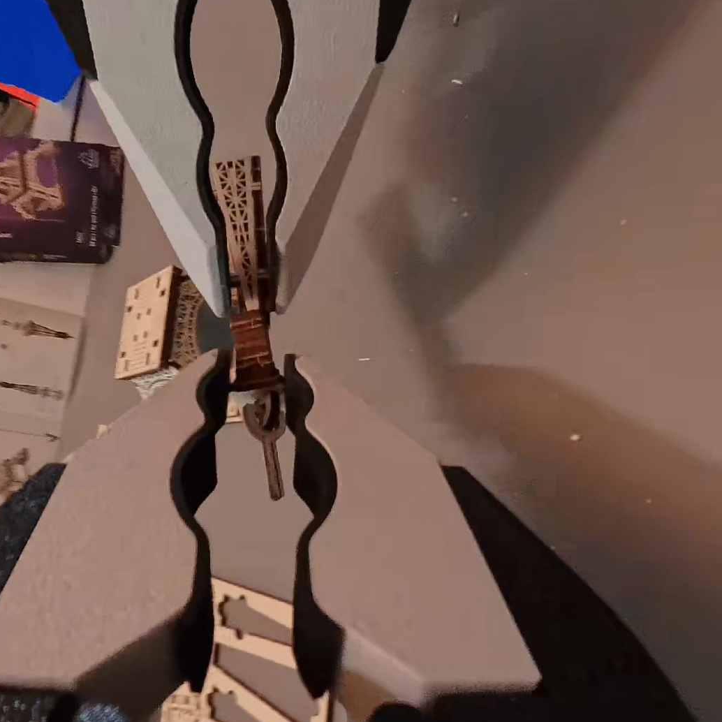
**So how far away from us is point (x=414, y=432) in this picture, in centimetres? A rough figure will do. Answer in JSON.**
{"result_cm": 18}

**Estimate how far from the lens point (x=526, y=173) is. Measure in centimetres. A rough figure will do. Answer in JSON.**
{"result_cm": 18}

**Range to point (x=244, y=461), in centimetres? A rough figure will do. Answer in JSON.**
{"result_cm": 24}

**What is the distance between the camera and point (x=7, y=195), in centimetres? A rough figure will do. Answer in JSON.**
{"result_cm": 37}

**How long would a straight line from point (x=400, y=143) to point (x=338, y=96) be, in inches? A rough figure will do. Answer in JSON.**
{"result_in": 4}

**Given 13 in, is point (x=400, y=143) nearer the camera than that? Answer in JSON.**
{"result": true}

